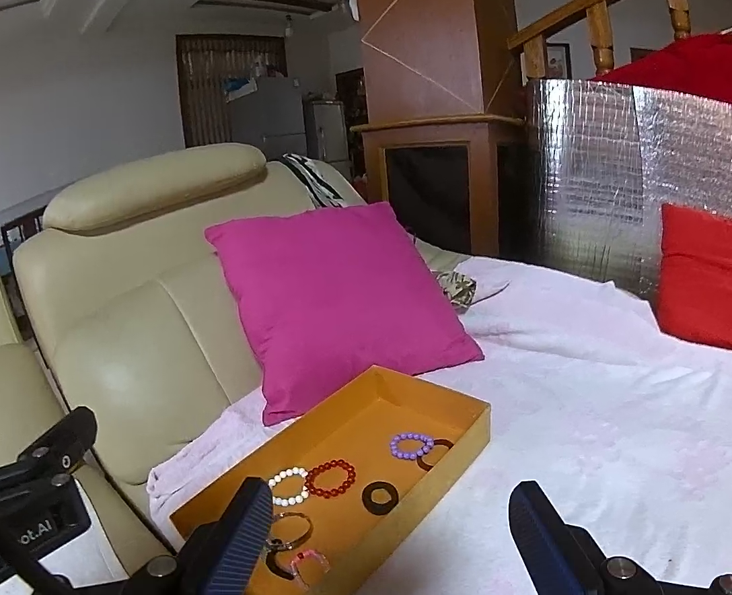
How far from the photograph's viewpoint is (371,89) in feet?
3.802

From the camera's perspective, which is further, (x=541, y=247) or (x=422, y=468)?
(x=541, y=247)

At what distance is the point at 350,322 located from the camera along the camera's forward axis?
0.651 metres

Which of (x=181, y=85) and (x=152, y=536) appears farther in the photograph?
(x=181, y=85)

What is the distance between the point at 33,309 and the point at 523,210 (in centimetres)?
128.5

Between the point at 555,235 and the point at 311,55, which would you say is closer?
the point at 555,235

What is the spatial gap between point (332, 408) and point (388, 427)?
84mm

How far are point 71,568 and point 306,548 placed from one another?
32.6 cm

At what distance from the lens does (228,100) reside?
4295mm

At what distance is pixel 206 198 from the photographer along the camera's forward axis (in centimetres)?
84.7

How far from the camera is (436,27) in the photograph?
0.954 metres

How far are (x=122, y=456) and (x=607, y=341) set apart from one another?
2.910 ft

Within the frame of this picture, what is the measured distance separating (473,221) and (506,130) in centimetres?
28.6

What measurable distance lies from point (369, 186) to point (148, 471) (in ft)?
3.325

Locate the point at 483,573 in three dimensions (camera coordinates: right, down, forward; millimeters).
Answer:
(114, 264, 324)

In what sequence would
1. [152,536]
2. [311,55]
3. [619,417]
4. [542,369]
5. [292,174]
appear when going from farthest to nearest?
[311,55] > [292,174] > [542,369] > [619,417] > [152,536]

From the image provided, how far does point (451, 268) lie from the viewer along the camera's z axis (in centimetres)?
95.7

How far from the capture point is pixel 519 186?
1.165 meters

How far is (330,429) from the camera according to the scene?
0.559 meters

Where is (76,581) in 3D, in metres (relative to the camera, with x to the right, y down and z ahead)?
(-0.367, 0.319, 0.321)

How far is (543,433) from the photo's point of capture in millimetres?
503

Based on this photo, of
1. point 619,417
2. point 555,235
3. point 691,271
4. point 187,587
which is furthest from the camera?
point 555,235

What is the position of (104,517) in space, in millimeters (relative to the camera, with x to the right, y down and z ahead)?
(-396, 300, 458)
